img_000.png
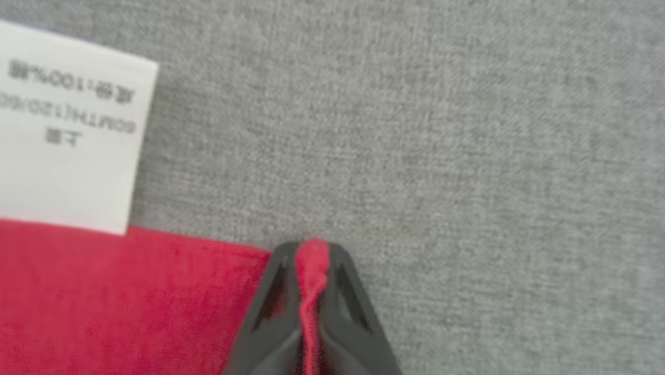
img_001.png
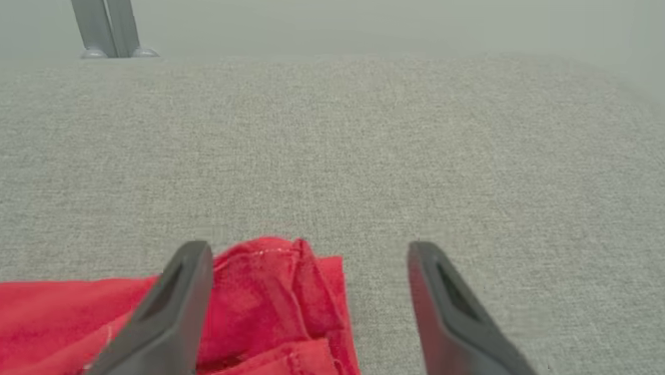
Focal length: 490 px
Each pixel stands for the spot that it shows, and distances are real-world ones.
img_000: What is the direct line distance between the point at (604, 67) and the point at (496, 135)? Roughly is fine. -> approximately 3cm
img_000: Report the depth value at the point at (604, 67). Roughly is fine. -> approximately 11cm
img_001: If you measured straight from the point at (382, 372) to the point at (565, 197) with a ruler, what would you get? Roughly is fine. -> approximately 15cm
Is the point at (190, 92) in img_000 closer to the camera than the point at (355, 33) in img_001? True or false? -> true
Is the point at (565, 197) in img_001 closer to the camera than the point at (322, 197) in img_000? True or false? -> false
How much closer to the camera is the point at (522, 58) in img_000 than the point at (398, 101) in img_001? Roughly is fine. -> 24cm
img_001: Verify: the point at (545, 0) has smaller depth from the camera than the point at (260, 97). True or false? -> false
